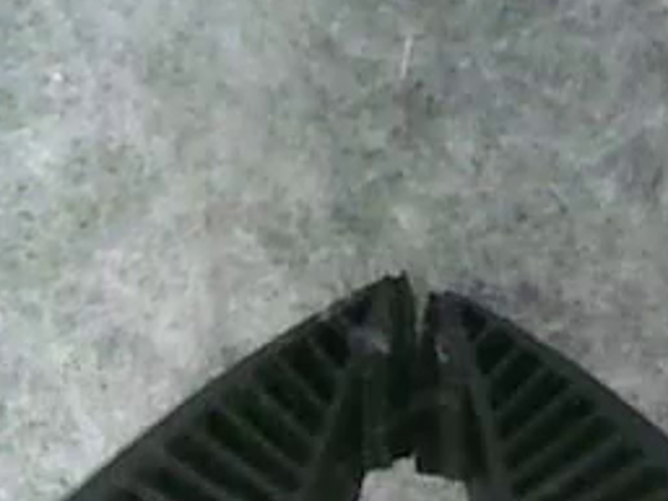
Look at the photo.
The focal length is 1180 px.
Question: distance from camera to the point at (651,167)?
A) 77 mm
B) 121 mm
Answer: B

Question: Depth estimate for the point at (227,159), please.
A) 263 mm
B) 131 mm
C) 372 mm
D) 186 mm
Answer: B

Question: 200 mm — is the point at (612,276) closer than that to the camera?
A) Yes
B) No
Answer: A

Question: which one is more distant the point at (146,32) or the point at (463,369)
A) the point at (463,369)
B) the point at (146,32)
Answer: B

